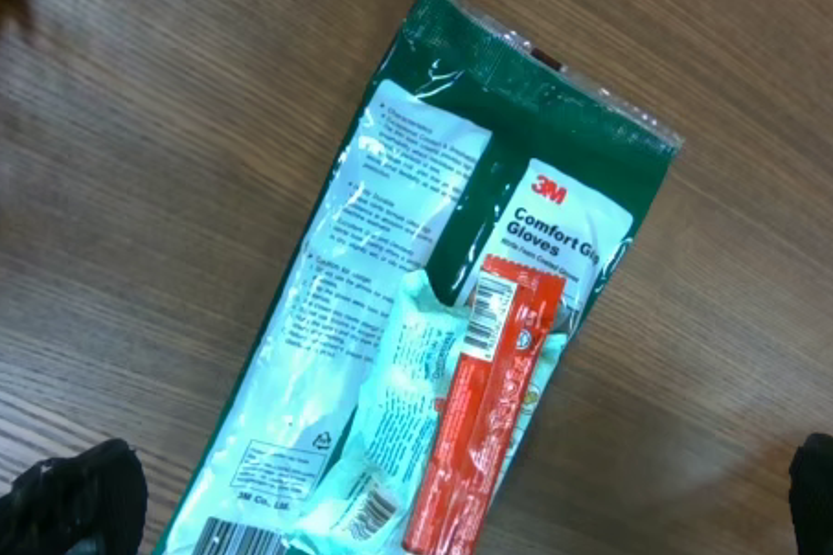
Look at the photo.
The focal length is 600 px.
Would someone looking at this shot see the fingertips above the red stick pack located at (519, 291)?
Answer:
no
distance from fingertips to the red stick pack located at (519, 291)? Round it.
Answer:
13 cm
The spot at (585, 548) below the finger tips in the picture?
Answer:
yes
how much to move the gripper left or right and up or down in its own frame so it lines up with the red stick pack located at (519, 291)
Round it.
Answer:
right by 1 cm, down by 4 cm
